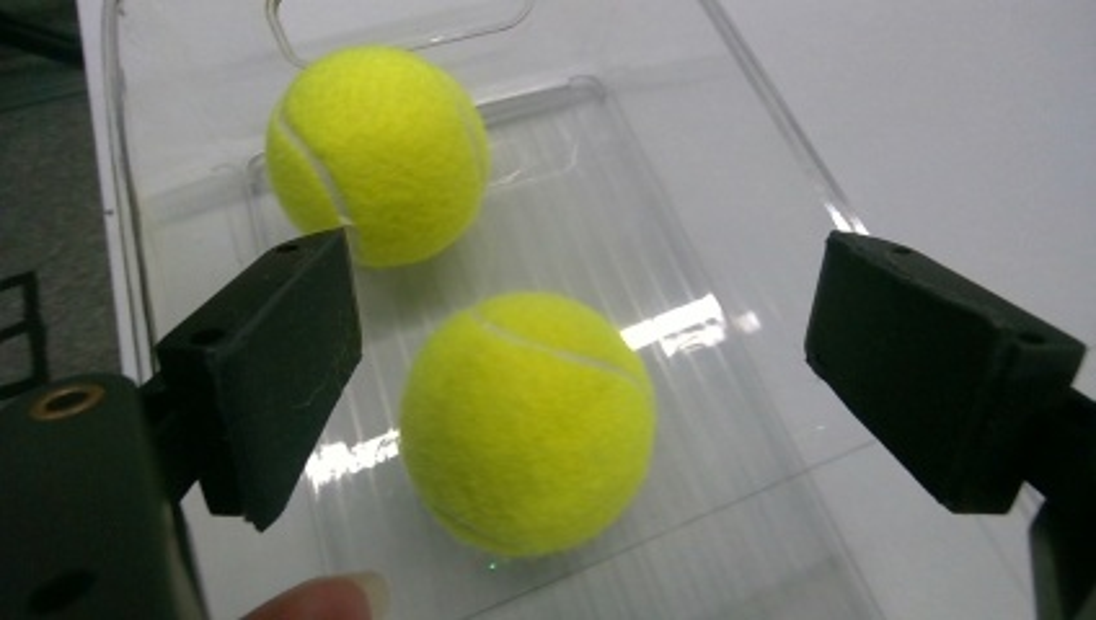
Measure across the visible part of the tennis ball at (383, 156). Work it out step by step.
Actual span ≈ 6.0 cm
Endpoints: (281, 101), (477, 207)
Apparent span = √((477 - 281)² + (207 - 101)²) = 223 px
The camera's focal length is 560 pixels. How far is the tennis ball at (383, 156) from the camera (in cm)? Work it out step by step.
Distance = focal length · actual span / apparent span = 560 · 6.0 / 223 = 15.1 cm
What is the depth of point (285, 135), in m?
0.152
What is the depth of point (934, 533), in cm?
17.8
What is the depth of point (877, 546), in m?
0.176
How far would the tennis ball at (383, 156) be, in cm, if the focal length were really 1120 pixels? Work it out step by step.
Distance = focal length · actual span / apparent span = 1120 · 6.0 / 223 = 30.1 cm
